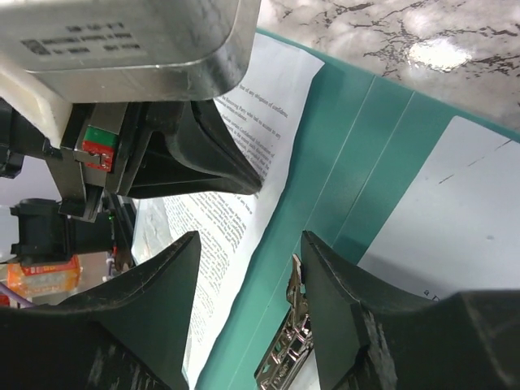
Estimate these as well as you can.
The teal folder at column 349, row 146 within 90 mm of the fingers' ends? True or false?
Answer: true
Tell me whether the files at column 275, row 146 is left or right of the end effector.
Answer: right
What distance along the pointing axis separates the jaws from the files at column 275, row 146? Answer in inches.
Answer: 2.6 in
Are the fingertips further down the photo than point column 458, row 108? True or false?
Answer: true
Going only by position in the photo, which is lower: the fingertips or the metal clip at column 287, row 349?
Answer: the metal clip at column 287, row 349
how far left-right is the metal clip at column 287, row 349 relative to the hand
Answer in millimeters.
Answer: right 19 mm
